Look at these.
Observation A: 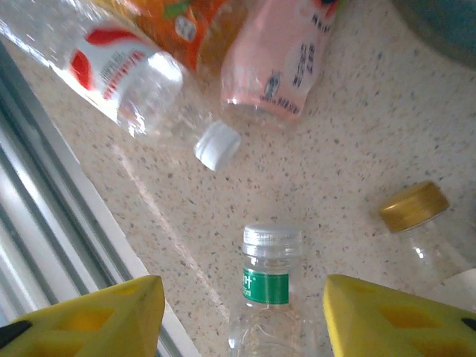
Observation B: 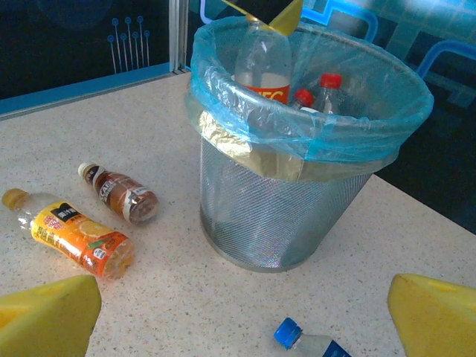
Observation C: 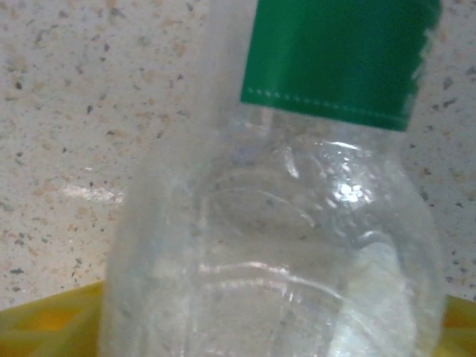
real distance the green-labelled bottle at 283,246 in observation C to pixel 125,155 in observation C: 2.3 inches.
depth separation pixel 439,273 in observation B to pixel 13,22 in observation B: 4.3 inches.
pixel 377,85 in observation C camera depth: 2.8 inches.
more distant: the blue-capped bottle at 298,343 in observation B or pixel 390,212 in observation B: Pixel 390,212 in observation B.
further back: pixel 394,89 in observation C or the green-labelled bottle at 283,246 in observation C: The green-labelled bottle at 283,246 in observation C.
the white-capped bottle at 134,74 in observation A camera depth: 7.3 inches.
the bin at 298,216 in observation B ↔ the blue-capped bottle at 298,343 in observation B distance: 5.9 inches.
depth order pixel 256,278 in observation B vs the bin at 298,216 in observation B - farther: Pixel 256,278 in observation B.
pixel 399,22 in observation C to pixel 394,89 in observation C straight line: 0.6 inches.
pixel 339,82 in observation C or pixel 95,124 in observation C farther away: Pixel 95,124 in observation C.
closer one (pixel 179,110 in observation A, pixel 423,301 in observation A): Pixel 423,301 in observation A.
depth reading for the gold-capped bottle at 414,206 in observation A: 7.0 inches.
